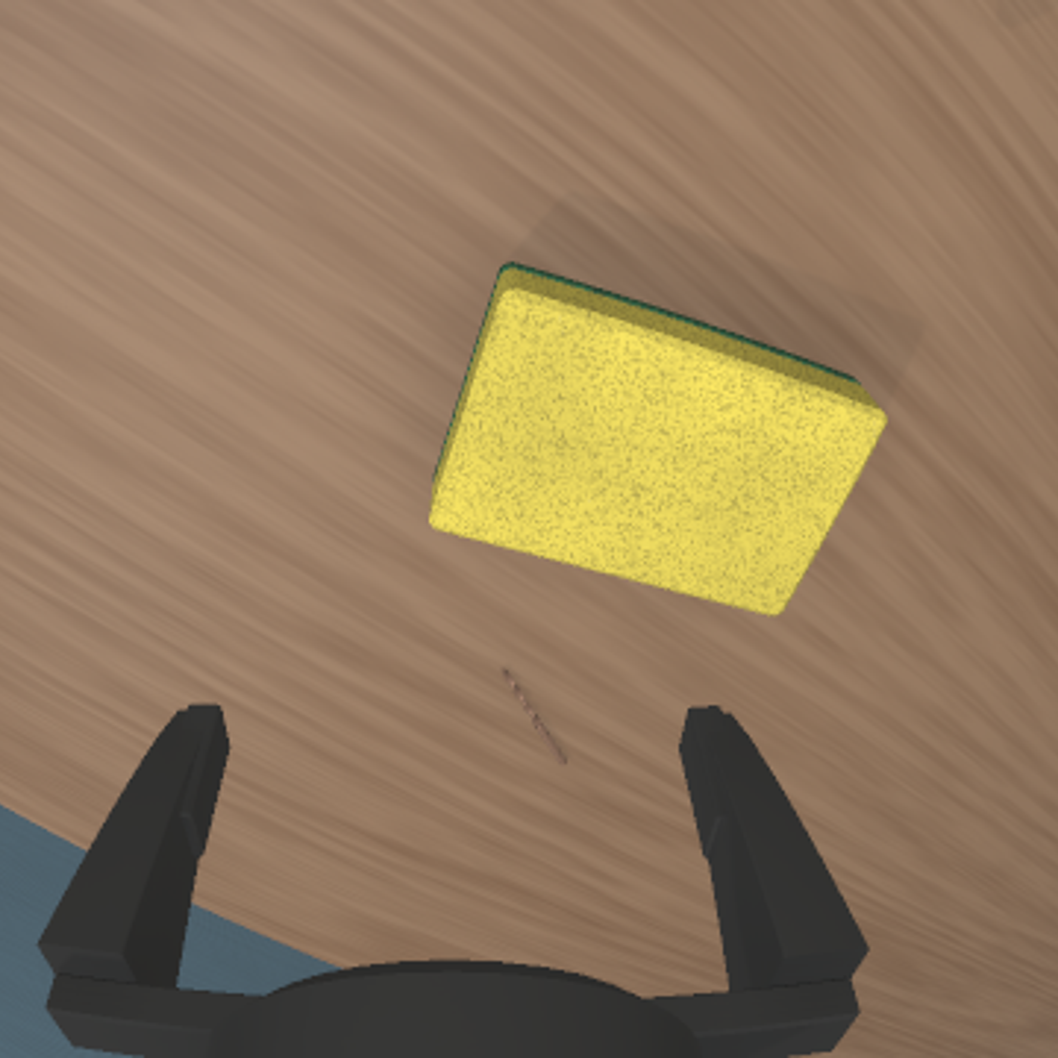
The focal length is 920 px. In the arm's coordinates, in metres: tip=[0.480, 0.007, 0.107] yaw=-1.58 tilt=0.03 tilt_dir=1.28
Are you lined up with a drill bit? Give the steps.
Drill bit: at (536, 721)
Where the gripper would land: (468, 417)
Error right in the image: about 0.025 m
Error up in the image: about -0.134 m
Image right, in the arm's axes = (cos(yaw), sin(yaw)) = (cos(-1.58), sin(-1.58)) = (-0.009, -1.000)
Image up, in the arm's axes = (-sin(yaw), cos(yaw)) = (1.000, -0.009)
Move = error right * image right + error up * image up = 0.025 * (-0.009, -1.000) + (-0.134) * (1.000, -0.009) = (-0.134, -0.024) m
Target = tip + move = (0.480, 0.007) + (-0.134, -0.024) = (0.346, -0.017) m
Distance to move = sqrt((-0.134)^2 + (-0.024)^2) = 0.136 m
Lined up (within 0.02 m)? 0.136 >= 0.02, so no
